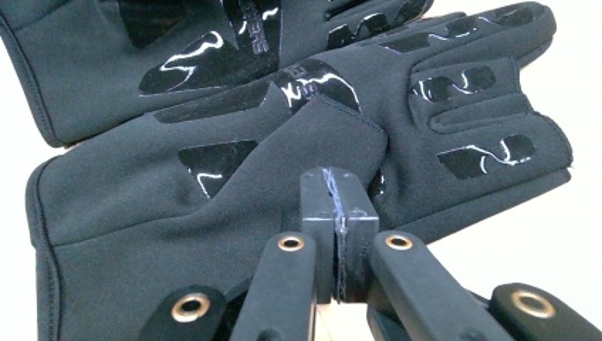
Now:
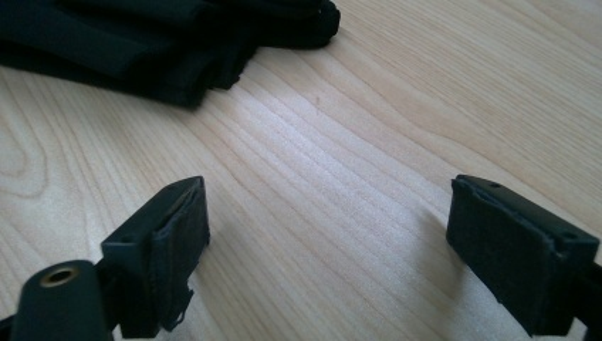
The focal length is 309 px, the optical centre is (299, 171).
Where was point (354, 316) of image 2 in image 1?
out of view
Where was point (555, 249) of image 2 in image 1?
on the gripper
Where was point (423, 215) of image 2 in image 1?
out of view
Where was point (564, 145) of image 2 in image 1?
out of view
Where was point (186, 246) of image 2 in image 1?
on the gripper
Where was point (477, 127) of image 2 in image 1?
out of view
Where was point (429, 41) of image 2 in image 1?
out of view
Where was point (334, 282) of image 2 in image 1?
out of view
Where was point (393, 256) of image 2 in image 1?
out of view
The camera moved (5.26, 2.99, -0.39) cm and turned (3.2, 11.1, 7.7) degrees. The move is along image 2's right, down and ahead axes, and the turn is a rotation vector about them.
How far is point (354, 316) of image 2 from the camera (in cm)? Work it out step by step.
Match in image 1: out of view, so can't triangulate
Depth by eye ≈ 9.1 cm
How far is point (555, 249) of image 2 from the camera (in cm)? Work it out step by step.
Match in image 1: it moves with the camera, so can't triangulate
Depth by eye ≈ 5.8 cm
